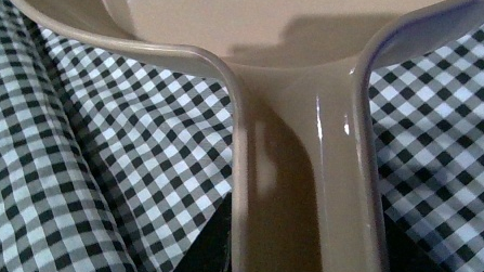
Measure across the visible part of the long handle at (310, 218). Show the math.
Physical size ≈ 2.8 cm
Endpoints: (232, 223), (380, 214)
Size in pixels = √((380 − 232)² + (223 − 214)²) = 148 px
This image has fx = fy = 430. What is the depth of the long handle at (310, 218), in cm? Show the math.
Depth = focal length × physical size / size in pixels = 430 × 2.8 / 148 = 8.1 cm
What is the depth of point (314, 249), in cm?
8.7
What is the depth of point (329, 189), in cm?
8.8
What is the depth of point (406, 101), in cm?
37.6
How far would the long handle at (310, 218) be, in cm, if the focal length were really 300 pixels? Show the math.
Depth = focal length × physical size / size in pixels = 300 × 2.8 / 148 = 5.7 cm
